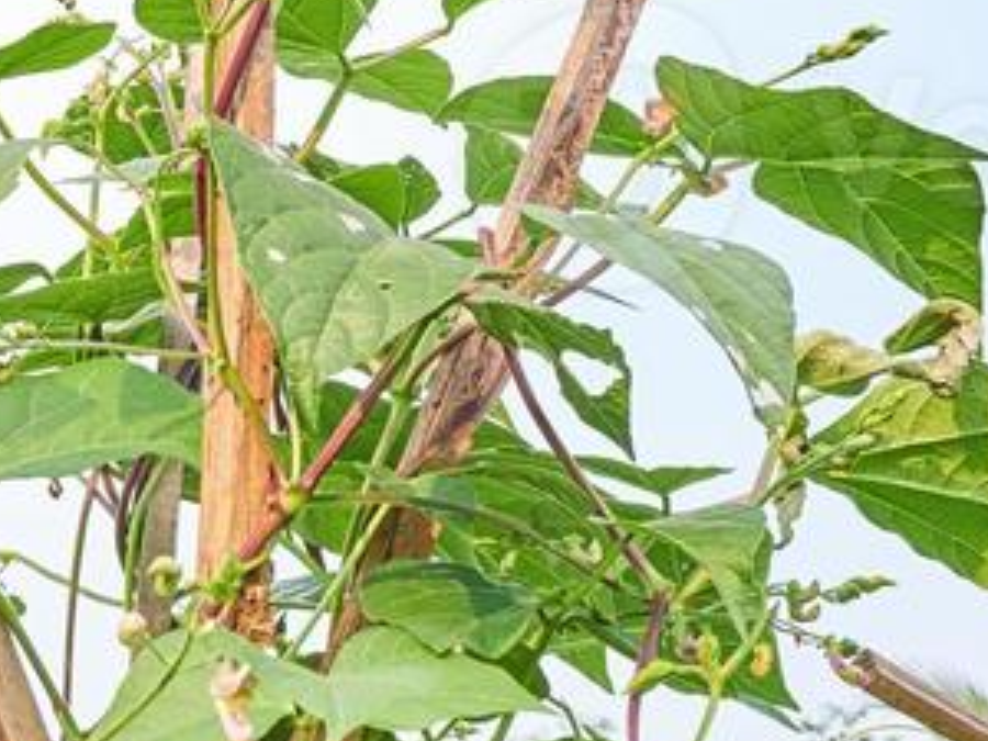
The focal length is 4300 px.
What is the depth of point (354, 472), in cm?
172.3
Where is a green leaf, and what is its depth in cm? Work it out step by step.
Position in the image: (281, 693)
Edge pixels: (97, 726), (512, 676)
Apparent span = √((512 − 97)² + (726 − 676)²) = 418 px
Actual span ≈ 15.3 cm
Distance = focal length × actual span ÷ apparent span = 4300 × 15.3 ÷ 418 = 157.4 cm
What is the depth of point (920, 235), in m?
1.813
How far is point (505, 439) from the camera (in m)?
1.772
